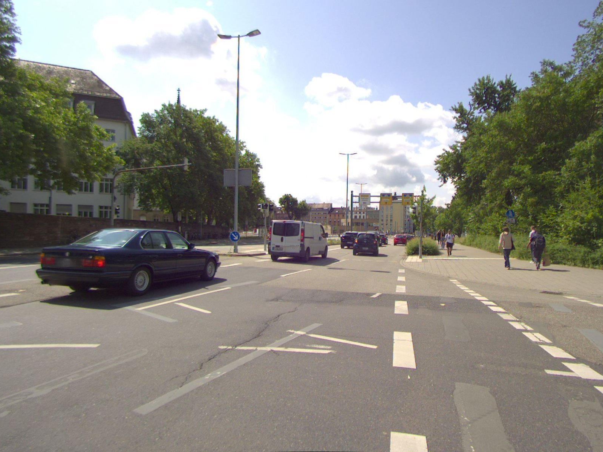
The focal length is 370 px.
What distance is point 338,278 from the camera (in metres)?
11.5

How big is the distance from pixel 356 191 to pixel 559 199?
3920 centimetres

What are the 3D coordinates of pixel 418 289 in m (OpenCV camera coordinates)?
(3.00, 1.56, 9.38)

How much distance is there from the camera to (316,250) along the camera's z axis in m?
19.9

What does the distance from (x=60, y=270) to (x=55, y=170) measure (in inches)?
875

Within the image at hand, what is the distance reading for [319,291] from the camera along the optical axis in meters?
8.81

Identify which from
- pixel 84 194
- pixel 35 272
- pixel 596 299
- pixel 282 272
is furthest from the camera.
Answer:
pixel 84 194

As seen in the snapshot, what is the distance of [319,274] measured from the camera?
40.2 feet

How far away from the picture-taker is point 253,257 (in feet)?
59.2

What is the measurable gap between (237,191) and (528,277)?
143ft

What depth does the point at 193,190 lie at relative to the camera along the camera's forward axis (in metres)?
43.5

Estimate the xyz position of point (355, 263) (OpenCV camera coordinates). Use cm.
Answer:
(247, 166, 1682)

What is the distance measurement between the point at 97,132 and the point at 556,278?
1119 inches

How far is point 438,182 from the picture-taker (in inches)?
1754

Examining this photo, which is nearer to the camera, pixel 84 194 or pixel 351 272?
pixel 351 272

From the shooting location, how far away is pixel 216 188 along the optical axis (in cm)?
4783

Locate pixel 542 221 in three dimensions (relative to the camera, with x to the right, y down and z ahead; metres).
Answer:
(13.98, -0.24, 20.89)

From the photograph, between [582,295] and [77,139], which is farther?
[77,139]

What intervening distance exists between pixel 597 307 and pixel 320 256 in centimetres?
1414

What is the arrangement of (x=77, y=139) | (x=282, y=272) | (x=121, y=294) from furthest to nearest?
(x=77, y=139) > (x=282, y=272) > (x=121, y=294)

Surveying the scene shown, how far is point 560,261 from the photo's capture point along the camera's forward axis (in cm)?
1666

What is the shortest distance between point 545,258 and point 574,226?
11.3ft

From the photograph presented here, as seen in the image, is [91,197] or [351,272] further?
[91,197]
